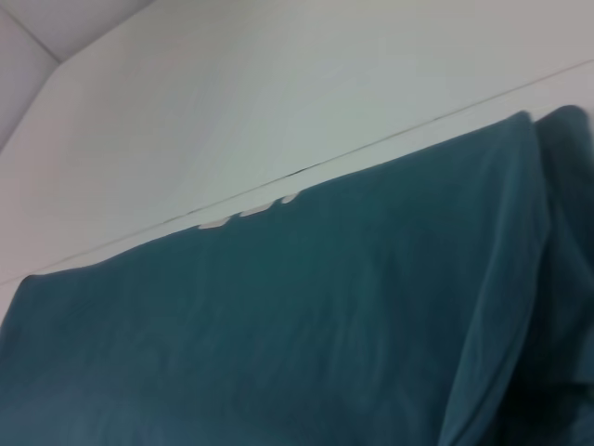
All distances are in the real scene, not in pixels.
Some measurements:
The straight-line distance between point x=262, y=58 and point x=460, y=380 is 443 millimetres.
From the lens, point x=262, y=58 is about 601 millimetres away.
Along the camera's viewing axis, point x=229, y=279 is 399 millimetres out.
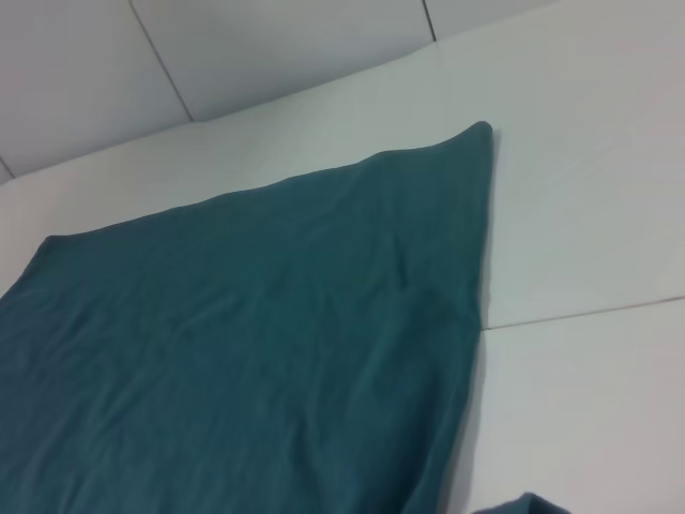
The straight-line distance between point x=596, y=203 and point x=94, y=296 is 451 millimetres.
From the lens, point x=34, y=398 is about 506 millimetres away.
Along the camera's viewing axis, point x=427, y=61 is 820 millimetres out.
